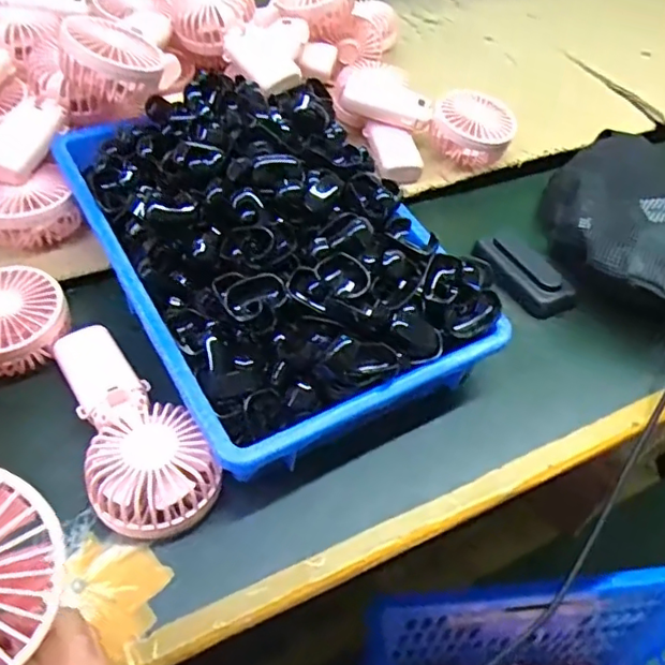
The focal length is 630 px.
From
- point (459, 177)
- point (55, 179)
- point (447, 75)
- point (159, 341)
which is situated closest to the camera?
point (159, 341)

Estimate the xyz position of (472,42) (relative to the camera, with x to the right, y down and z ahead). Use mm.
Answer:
(194, -402, 880)

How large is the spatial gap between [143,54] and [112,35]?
0.108 feet

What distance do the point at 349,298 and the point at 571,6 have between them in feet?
2.499

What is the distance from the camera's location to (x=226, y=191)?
50.3 cm

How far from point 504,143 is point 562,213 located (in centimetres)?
10.8

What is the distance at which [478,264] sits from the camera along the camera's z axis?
516 millimetres

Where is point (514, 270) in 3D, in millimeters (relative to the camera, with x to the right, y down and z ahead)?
(172, -58, 599)

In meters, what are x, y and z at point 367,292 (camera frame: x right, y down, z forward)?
(0.025, -0.028, 0.448)

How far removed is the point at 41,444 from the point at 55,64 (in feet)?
1.079

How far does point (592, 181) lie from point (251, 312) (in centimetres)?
36.9

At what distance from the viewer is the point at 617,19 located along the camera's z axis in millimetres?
916

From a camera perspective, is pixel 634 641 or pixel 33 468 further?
pixel 634 641

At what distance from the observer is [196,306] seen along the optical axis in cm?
48.8

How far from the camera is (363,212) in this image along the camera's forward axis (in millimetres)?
493

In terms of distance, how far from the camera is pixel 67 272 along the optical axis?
22.48 inches

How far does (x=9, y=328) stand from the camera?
1.573 feet

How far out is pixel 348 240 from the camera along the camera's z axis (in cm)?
48.1

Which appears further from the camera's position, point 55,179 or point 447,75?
point 447,75

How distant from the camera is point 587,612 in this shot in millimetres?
828

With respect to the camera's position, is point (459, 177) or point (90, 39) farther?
point (459, 177)

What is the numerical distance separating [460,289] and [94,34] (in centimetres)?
37.0

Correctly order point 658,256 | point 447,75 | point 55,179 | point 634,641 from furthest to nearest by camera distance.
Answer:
point 634,641
point 447,75
point 55,179
point 658,256
